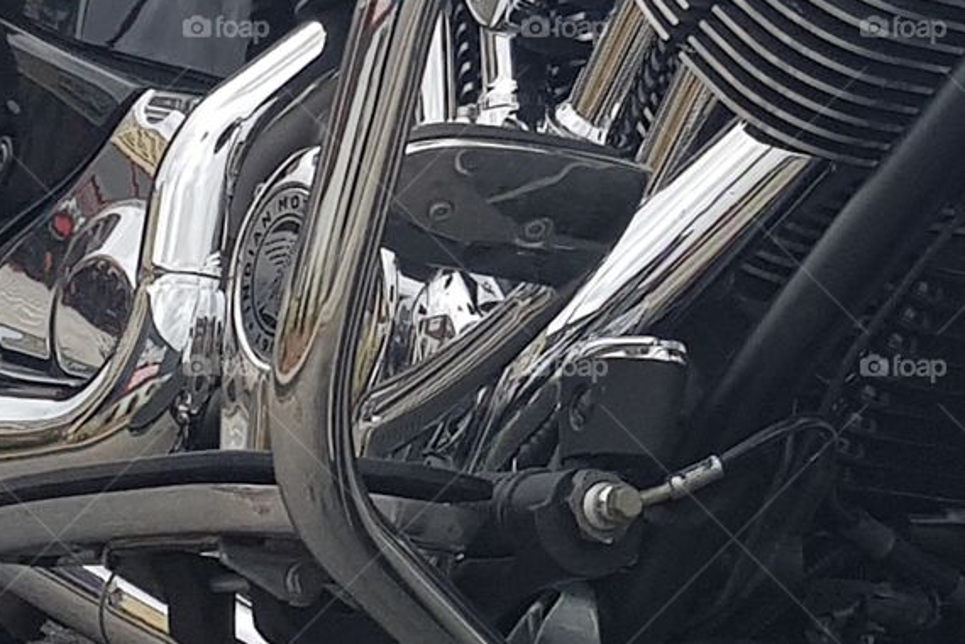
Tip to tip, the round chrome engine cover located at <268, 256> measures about 0.5 feet.
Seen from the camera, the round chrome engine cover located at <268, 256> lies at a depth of 9.2 feet.
